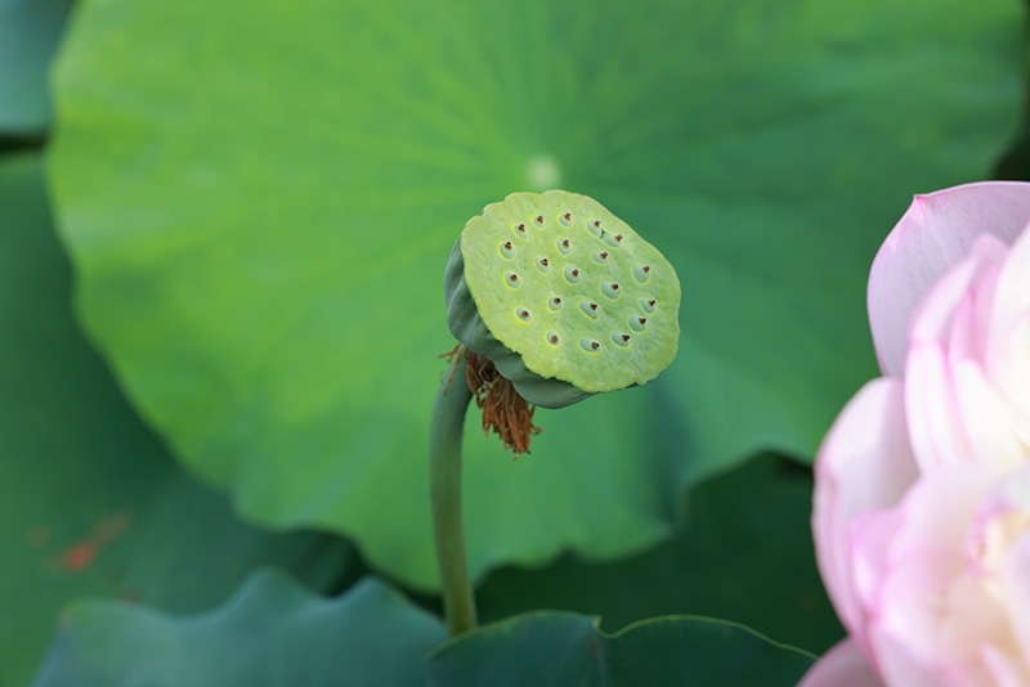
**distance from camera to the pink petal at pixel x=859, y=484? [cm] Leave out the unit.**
42.2

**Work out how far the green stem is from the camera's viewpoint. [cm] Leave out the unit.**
52.6

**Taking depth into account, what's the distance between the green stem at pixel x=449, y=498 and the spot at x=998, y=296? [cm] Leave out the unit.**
24.7

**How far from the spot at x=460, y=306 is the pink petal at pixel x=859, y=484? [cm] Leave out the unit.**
16.5

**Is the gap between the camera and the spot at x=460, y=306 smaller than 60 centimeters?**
yes

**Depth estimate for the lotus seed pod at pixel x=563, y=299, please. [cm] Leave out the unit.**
46.2

